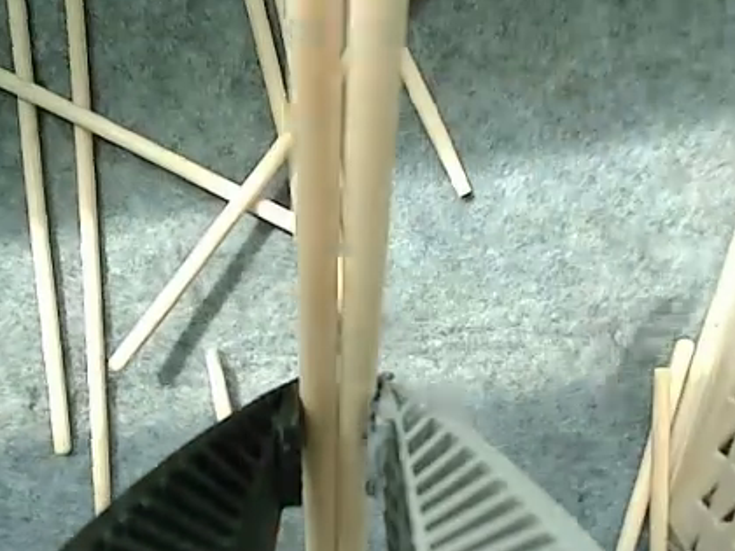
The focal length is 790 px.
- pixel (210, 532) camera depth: 0.098 metres
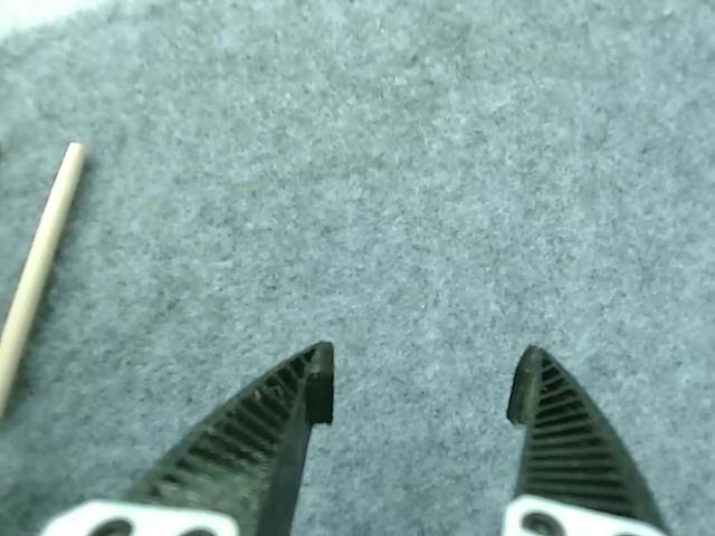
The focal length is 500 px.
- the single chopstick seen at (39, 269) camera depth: 0.134 metres
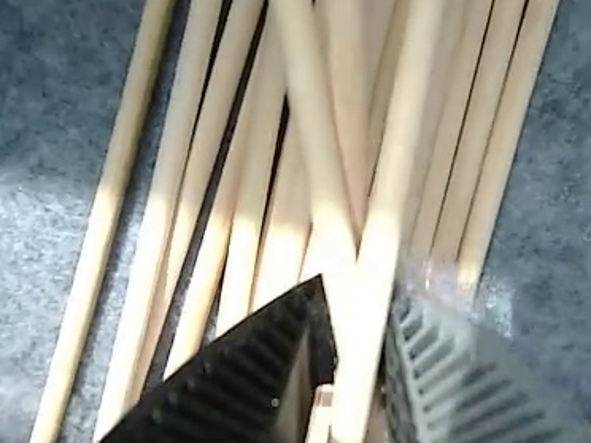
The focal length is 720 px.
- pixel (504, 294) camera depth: 0.170 metres
